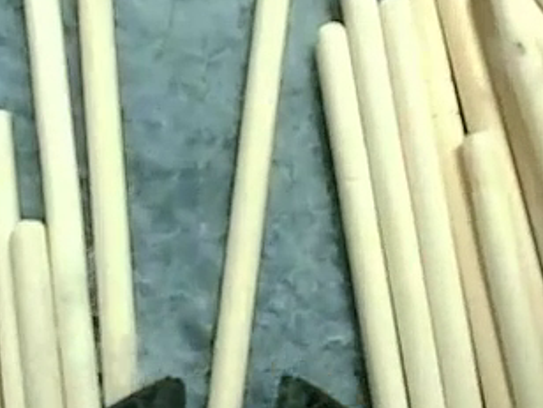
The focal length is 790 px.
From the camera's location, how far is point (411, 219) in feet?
0.43

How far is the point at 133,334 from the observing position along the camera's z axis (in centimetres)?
12.8

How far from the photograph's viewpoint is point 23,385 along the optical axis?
0.12 m

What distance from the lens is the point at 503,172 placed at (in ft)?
0.43

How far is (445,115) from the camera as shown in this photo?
0.13 meters

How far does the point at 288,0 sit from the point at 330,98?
0.061 feet

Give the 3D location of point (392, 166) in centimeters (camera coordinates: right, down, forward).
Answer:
(2.0, -0.6, 13.1)

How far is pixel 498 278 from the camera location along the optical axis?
0.421 feet

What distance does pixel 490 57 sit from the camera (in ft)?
0.44

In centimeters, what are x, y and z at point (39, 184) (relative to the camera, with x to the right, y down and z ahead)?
(-3.9, -0.3, 13.1)

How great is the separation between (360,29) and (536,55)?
28 millimetres

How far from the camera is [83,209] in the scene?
0.13m

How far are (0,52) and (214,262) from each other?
5.1 cm

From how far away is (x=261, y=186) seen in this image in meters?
0.13

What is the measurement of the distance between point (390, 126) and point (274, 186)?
22 millimetres

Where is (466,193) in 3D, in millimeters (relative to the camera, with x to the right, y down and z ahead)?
(32, -2, 132)

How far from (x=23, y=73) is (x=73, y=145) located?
0.02m
